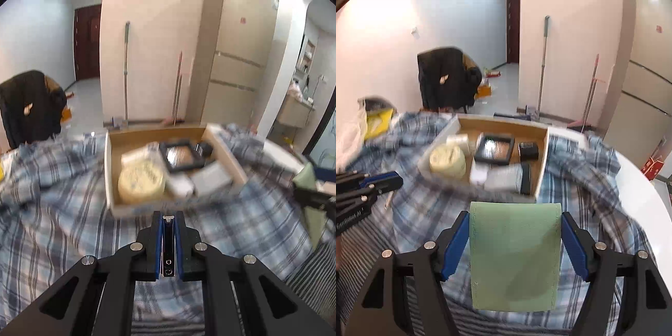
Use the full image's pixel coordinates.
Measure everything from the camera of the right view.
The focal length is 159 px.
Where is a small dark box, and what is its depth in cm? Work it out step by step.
Position in the image: (528, 151)
Opposite edges: (518, 152), (539, 150)
Apparent size = sqrt((539 - 518)^2 + (152 - 150)^2) = 21 px
Real size ≈ 4.0 cm
Depth = focal length * real size / apparent size = 159 * 4.0 / 21 = 30.3 cm
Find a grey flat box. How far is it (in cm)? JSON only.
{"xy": [504, 178], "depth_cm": 26.7}
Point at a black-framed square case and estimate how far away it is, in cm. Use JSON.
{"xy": [494, 150], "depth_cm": 32.1}
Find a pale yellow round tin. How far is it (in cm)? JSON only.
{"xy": [448, 162], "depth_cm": 27.3}
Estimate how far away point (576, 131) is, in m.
1.492
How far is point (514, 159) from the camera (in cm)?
33.9
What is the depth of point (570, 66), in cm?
119.7
